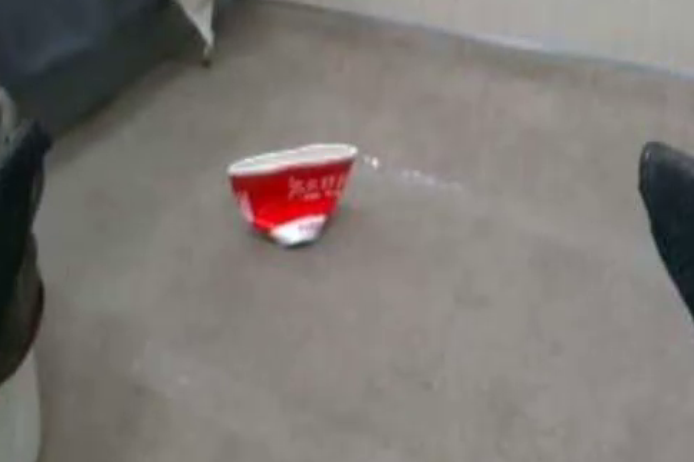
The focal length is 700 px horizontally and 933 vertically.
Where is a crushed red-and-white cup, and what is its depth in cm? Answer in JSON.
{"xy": [288, 192], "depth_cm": 84.5}
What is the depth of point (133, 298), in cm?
79.8
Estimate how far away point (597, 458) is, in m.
0.61
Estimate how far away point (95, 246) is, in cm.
86.9
